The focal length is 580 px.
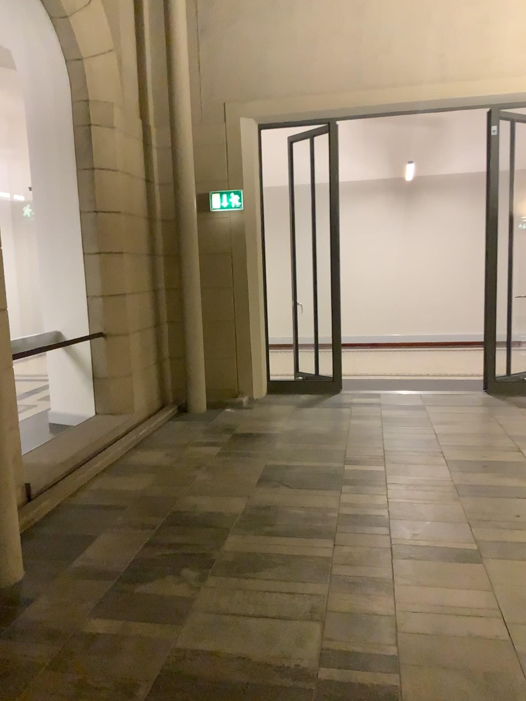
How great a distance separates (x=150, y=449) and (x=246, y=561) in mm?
2169

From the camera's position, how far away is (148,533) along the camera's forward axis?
3.36 m

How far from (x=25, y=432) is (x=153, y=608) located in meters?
1.97

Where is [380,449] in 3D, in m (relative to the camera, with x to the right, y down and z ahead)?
(0.96, 0.86, 4.70)

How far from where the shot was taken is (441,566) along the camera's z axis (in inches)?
114

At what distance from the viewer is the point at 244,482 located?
414 centimetres

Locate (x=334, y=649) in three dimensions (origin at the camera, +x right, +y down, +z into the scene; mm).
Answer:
(288, 1218, 2322)

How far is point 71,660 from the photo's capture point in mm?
2307

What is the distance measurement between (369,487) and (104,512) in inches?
68.6

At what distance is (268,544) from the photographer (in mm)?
3189

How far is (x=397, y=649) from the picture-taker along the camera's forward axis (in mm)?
2311

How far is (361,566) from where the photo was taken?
2928 millimetres

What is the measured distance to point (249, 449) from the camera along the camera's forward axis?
16.1ft

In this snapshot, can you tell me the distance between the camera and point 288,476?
4.21 m

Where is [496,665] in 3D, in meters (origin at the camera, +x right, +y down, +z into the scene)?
(0.88, 1.22, 2.20)

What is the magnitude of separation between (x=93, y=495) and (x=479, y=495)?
2542mm

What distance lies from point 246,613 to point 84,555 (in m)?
1.04
